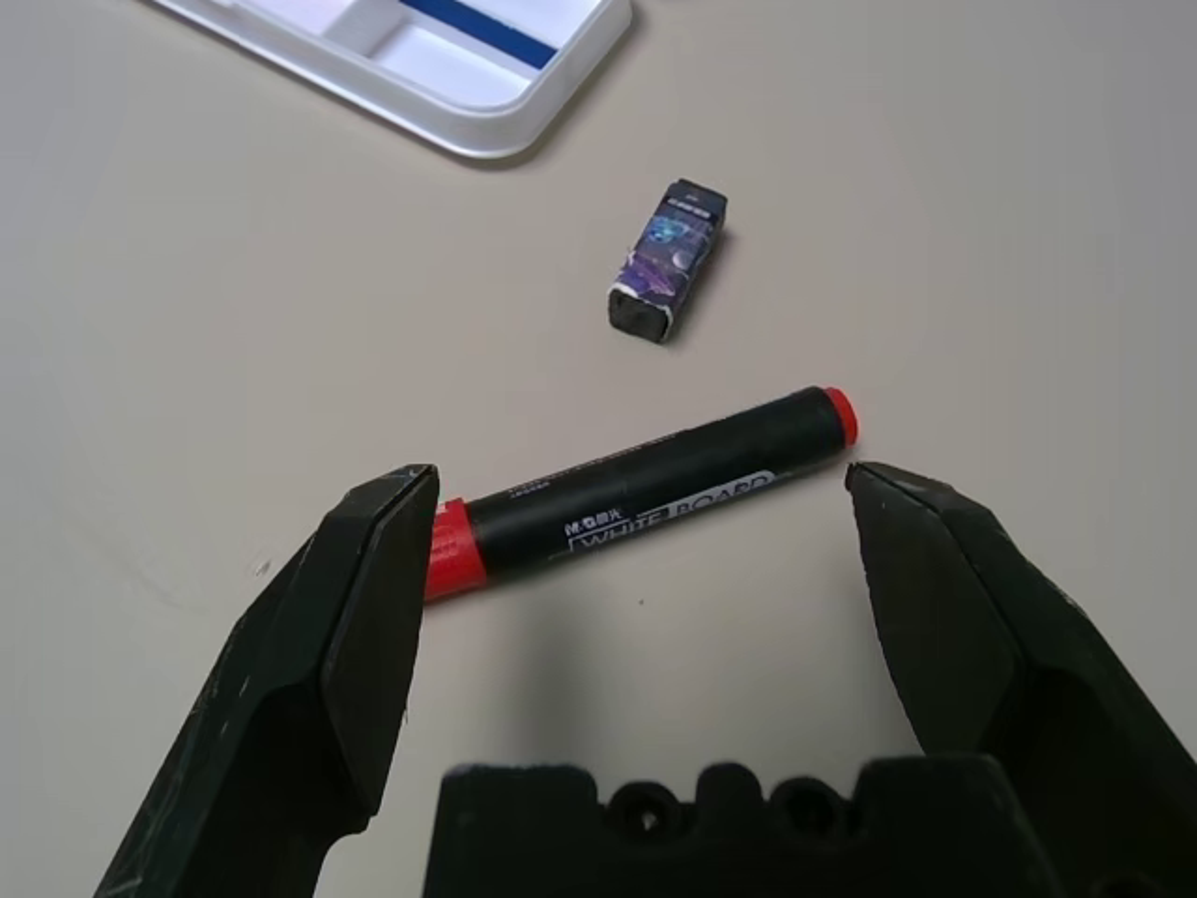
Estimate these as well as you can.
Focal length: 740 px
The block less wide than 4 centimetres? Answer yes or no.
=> yes
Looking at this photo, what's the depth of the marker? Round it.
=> 16 centimetres
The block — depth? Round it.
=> 19 centimetres
